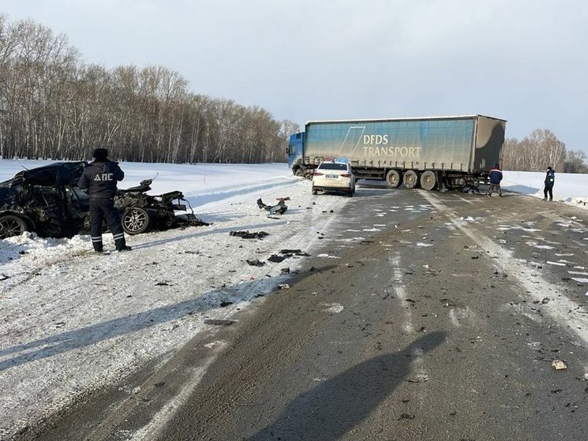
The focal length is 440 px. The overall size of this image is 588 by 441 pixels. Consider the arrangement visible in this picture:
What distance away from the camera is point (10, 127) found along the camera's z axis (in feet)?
171

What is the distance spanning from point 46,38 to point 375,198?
176ft

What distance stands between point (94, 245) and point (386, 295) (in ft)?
17.1

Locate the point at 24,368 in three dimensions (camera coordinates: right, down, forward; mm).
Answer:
(-2216, 1212, 3621)

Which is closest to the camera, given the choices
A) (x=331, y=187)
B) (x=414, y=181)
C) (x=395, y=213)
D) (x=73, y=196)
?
(x=73, y=196)

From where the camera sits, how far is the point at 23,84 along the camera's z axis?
5328cm

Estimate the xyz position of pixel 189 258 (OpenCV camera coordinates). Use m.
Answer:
(-1.83, 0.66, 7.73)

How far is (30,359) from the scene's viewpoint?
377 cm

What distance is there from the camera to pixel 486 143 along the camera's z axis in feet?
80.5

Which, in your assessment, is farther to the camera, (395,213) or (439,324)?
(395,213)

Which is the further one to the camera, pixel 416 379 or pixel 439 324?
pixel 439 324

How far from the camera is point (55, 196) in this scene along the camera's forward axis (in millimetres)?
8942

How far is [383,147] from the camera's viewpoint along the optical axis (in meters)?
27.8

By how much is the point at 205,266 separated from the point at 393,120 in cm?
2260

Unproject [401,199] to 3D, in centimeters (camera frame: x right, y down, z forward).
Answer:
(493, -94, 2023)

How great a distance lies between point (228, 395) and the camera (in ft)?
10.8

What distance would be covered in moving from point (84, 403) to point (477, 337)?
3606mm

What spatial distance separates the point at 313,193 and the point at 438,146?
886 centimetres

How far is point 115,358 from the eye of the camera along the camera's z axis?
3.84 metres

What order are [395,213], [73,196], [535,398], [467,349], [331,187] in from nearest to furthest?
[535,398] < [467,349] < [73,196] < [395,213] < [331,187]

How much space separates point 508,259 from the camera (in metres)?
8.09

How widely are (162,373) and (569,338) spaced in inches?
155

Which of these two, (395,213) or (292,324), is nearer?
(292,324)
